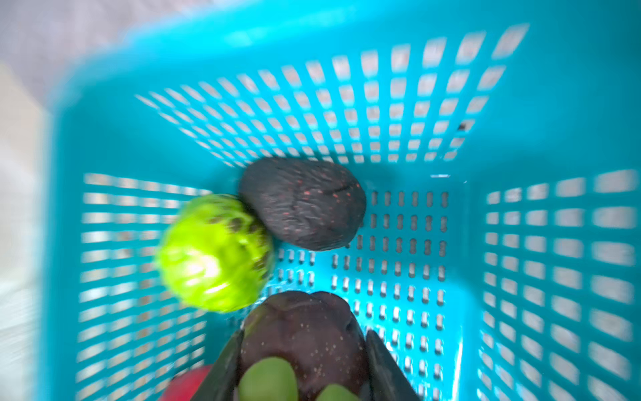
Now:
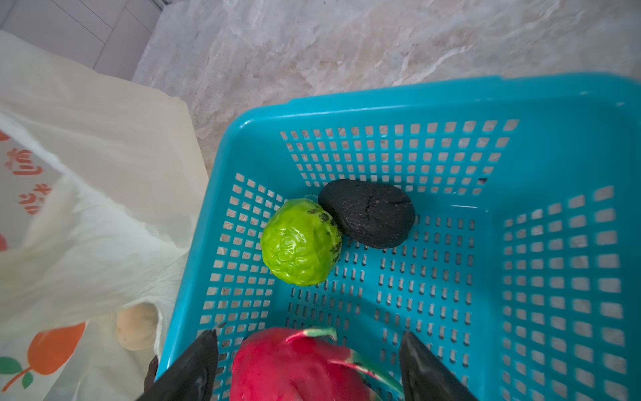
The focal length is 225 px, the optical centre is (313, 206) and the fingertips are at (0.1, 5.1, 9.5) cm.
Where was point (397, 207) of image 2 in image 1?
[336, 198]
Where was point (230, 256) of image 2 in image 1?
[115, 294]
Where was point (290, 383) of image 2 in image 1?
out of view
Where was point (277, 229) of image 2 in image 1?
[168, 253]
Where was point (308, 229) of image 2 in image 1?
[211, 249]
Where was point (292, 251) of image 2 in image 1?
[196, 282]
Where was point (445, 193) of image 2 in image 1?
[407, 161]
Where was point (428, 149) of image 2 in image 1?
[372, 101]
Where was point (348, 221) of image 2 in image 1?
[271, 223]
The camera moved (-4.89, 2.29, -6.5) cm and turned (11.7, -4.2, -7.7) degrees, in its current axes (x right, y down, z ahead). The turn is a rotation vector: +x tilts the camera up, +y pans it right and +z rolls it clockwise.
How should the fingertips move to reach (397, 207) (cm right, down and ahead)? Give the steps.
Same point in image 1: (336, 198)
Lens distortion: small
With the camera's turn undone = (336, 198) rotated by (-11.7, 4.2, 7.7) degrees = (351, 249)
Disparity in x = 351 - 397 = -46 px
Pixels from centre = 351 - 313 = 38 px
Depth = (focal length · move right - pixels from centre · move ahead) / disparity = (225 · (-4.89) - 38 · (-6.5)) / (-46) = (-1100.25 - (-247)) / (-46) = -853.25 / (-46) = 18.5 cm
Right of the camera = (x - centre x) · depth / focal length = (397 - 313) · 18.5 / 225 = 6.9 cm
Down from the camera = (y - centre y) · depth / focal length = (207 - 206) · 18.5 / 225 = 0.1 cm
From the fingertips = (right, down, depth) - fingertips = (6.9, 0.1, 18.5) - (0.1, 5.1, 9.5) = (6.8, -5.0, 9.0) cm
Between the fingers? no
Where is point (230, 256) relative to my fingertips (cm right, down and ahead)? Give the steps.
Same point in image 1: (115, 294)
Lens distortion: small
With the camera's turn undone = (115, 294) rotated by (-11.7, 4.2, 7.7) degrees = (113, 316)
Disparity in x = 113 - 230 = -117 px
Pixels from centre = 113 - 313 = -200 px
Depth = (focal length · move right - pixels from centre · move ahead) / disparity = (225 · (-4.89) - (-200) · (-6.5)) / (-117) = (-1100.25 - 1300) / (-117) = -2400.25 / (-117) = 20.5 cm
Right of the camera ≈ -7.5 cm
Down from the camera ≈ 4.2 cm
From the fingertips = (right, down, depth) - fingertips = (-7.5, 4.2, 20.5) - (0.1, 5.1, 9.5) = (-7.6, -0.9, 11.0) cm
Between the fingers? no
